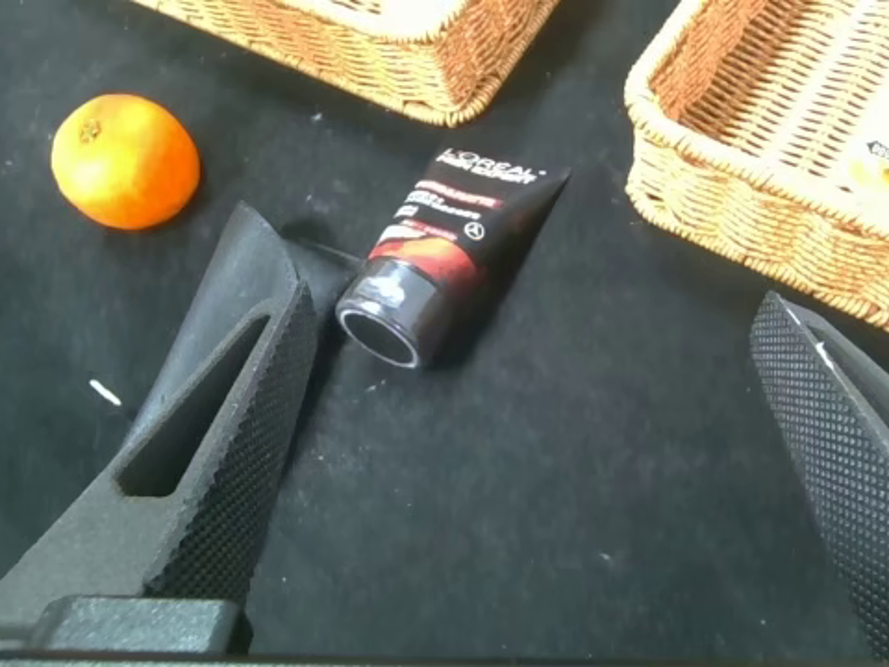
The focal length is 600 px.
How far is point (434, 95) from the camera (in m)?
0.32
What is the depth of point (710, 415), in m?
0.26
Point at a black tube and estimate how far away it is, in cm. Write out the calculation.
Pixel: (438, 251)
Opposite edges: (396, 214), (506, 287)
Apparent size = √((506 − 396)² + (287 − 214)²) = 132 px
Real size ≈ 6.3 cm
Depth = focal length × real size / apparent size = 600 × 6.3 / 132 = 28.6 cm
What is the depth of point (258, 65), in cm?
39.4
